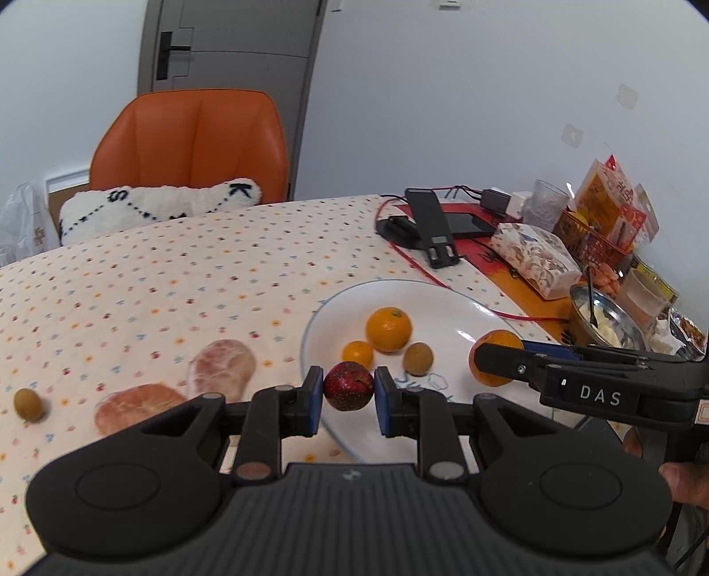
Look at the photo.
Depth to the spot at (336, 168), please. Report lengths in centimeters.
Approximately 148.5cm
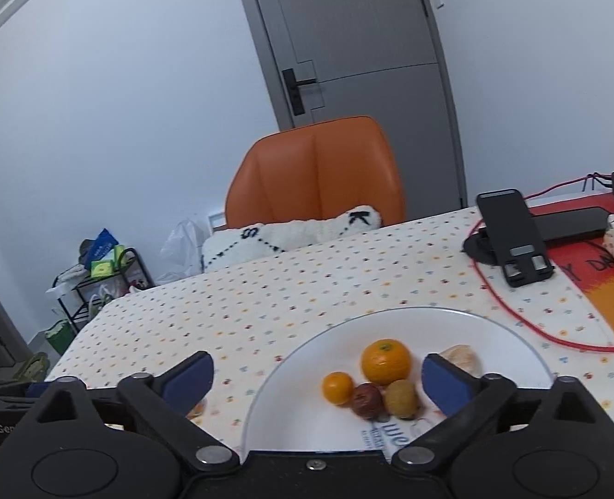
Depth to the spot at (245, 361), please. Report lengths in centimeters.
Approximately 33.5cm
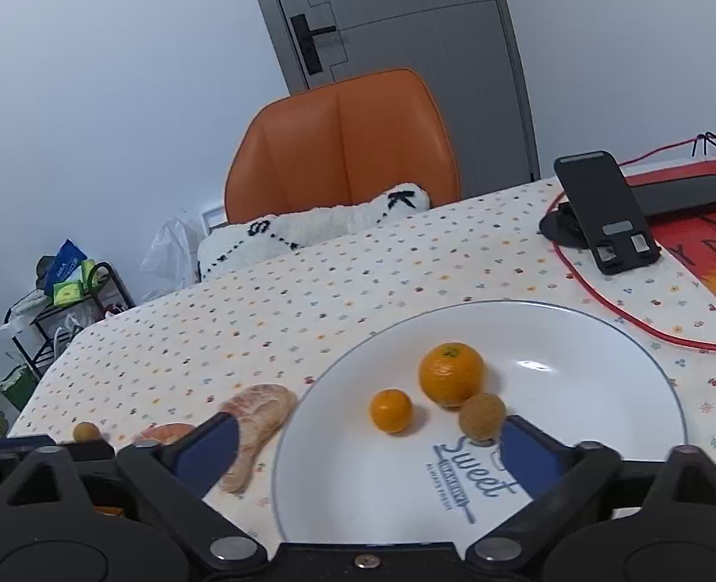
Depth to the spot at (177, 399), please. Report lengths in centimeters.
Approximately 36.1cm
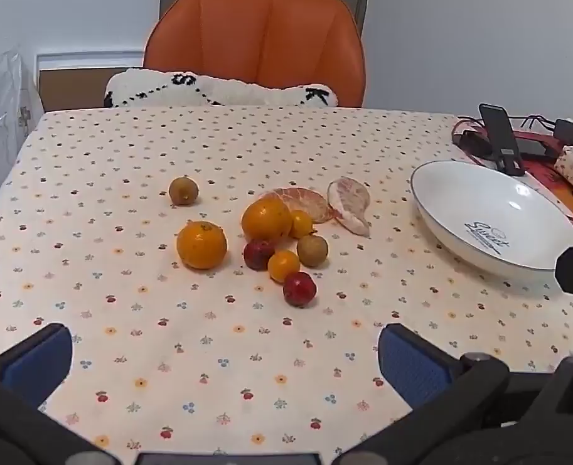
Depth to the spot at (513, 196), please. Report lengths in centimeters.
Approximately 52.4cm
